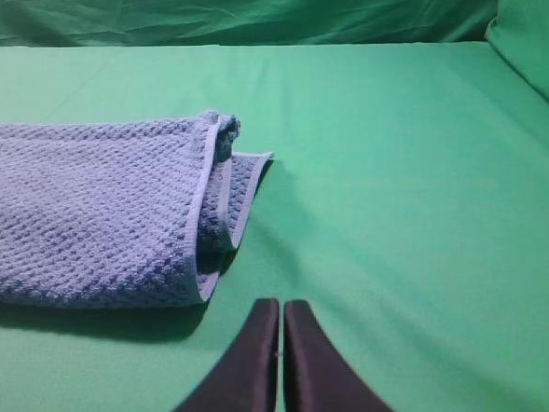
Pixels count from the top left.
* **the point at (365, 101) vs the point at (79, 369) closest:** the point at (79, 369)
* **distance camera to the point at (305, 235):** 39 cm
* **closer to viewer the point at (112, 375) vs the point at (504, 241):** the point at (112, 375)
* **proximity winner the point at (191, 75) vs the point at (79, 201):** the point at (79, 201)
